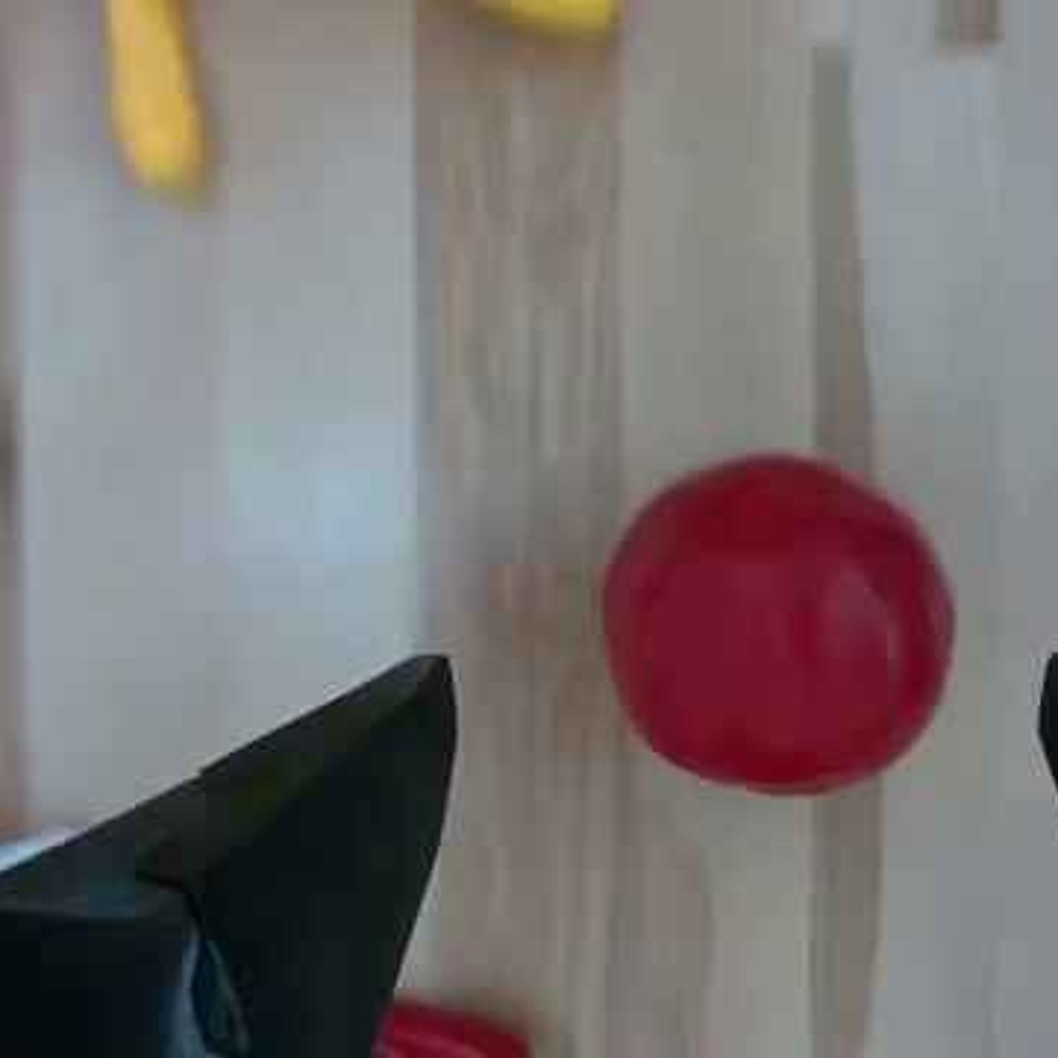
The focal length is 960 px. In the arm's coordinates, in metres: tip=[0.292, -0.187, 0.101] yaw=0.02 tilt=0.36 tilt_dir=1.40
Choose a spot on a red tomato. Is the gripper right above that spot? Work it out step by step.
Red tomato: at (777, 621)
Spot straight below the gripper: (695, 648)
Gap right in the picture ~ 0.015 m
Gap up in the picture ~ 0.005 m
Picture right, in the arm's axes = (cos(yaw), sin(yaw)) = (cos(0.02), sin(0.02)) = (1.000, 0.020)
Picture up, in the arm's axes = (-sin(yaw), cos(yaw)) = (-0.020, 1.000)
Move = gap right * picture right + gap up * picture up = 0.015 * (1.000, 0.020) + 0.005 * (-0.020, 1.000) = (0.015, 0.005) m
New position = tip + move = (0.292, -0.187) + (0.015, 0.005) = (0.307, -0.182) m
Distance to move = sqrt(0.015**2 + 0.005**2) = 0.016 m
Lined up (within 0.02 m)? 0.016 < 0.02, so yes
